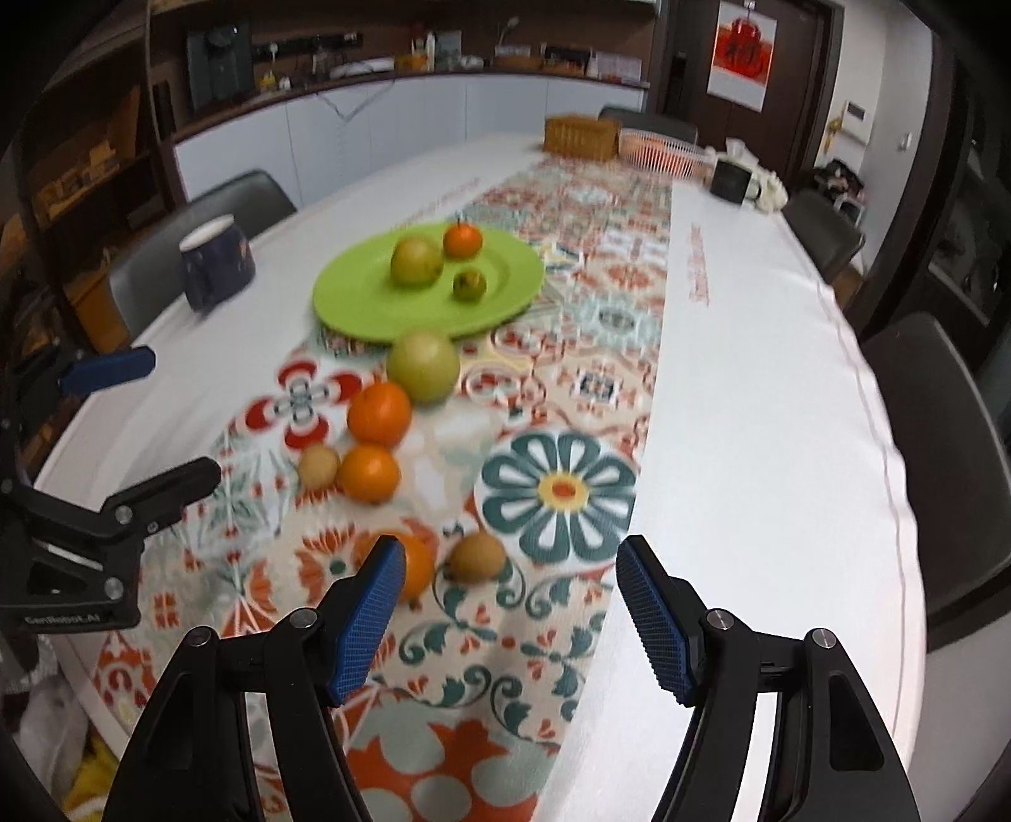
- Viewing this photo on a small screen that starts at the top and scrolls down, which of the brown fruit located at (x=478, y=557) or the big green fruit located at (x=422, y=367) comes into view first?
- the big green fruit
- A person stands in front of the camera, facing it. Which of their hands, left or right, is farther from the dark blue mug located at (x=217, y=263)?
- left
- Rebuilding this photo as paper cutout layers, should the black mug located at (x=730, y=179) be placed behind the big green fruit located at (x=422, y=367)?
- yes
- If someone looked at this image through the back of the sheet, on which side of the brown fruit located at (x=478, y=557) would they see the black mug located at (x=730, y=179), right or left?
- left
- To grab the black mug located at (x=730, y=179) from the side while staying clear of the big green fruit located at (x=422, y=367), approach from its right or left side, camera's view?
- right
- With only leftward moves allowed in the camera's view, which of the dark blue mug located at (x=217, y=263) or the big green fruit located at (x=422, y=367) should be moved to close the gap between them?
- the big green fruit
